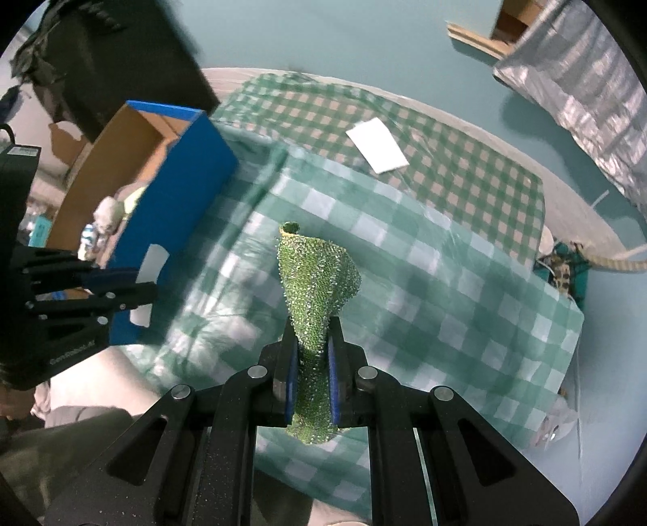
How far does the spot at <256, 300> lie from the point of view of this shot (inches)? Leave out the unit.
11.0
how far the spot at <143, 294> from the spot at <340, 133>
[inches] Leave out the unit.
28.6
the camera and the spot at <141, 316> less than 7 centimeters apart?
no
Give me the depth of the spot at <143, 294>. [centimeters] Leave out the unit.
15.3
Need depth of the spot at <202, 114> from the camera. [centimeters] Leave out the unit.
21.6
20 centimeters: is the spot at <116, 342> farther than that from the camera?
yes
